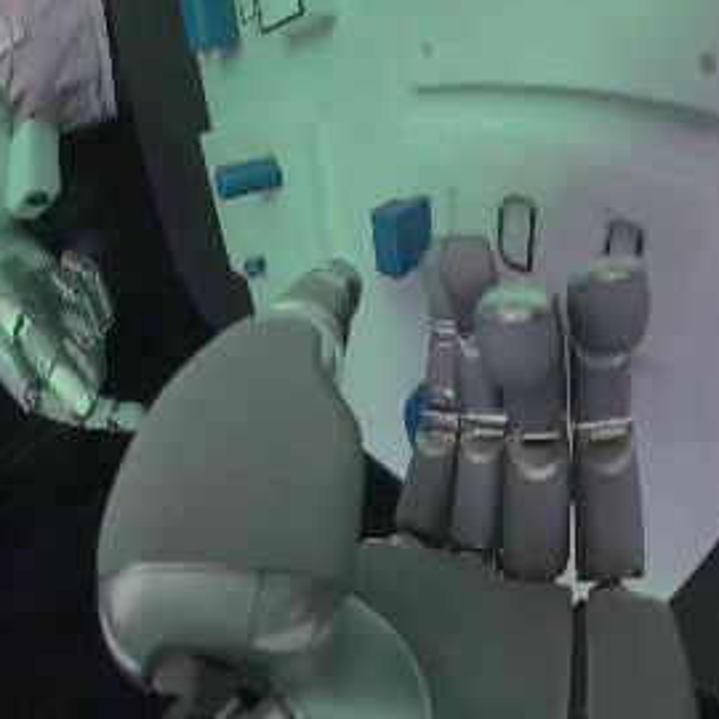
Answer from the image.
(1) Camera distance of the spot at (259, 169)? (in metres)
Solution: 0.192
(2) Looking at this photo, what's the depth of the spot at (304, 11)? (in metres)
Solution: 0.127
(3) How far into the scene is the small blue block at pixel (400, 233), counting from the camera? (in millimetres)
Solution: 131
